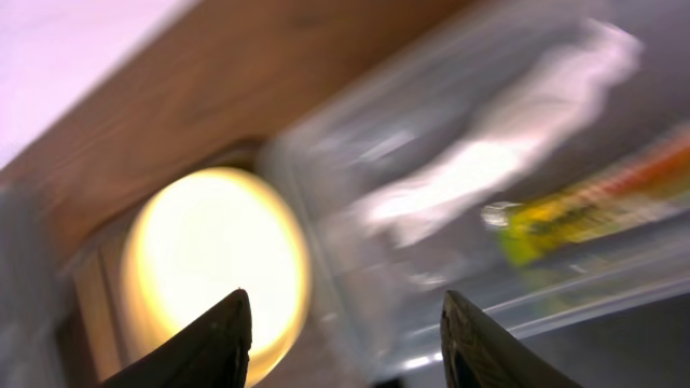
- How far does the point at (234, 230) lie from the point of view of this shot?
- Close to 31.5 cm.
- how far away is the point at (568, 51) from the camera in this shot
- 22.5 cm, roughly.
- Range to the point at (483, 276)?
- It's about 24.1 cm away.
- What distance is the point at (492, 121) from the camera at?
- Approximately 23.5 cm.
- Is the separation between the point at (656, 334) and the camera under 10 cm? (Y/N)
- N
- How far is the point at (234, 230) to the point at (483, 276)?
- roughly 20.9 cm
